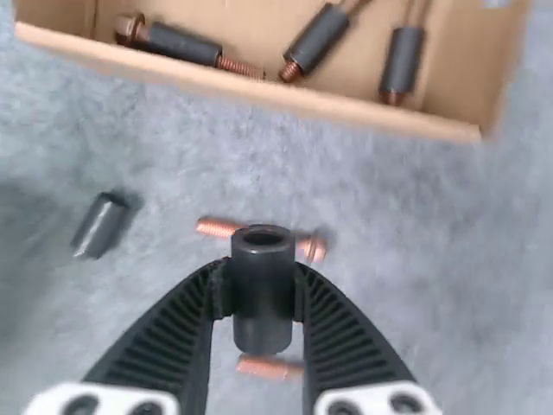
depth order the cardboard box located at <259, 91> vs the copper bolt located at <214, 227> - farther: the copper bolt
